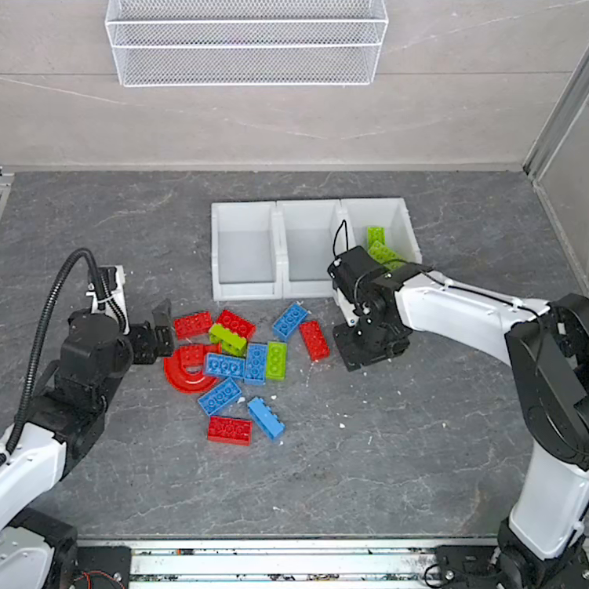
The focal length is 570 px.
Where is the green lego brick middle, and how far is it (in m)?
(278, 353), 0.959 m
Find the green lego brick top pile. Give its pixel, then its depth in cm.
(231, 342), 94.6 cm
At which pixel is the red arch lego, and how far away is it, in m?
(186, 370), 0.929 m
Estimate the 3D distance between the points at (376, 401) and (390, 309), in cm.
27.2
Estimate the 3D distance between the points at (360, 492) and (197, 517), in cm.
23.5
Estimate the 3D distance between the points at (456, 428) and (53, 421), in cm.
60.9
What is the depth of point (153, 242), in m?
1.111
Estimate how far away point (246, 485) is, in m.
0.829
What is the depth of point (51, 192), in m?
1.198
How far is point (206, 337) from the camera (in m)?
0.971
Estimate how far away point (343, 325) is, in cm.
87.7
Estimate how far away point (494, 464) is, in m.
0.849
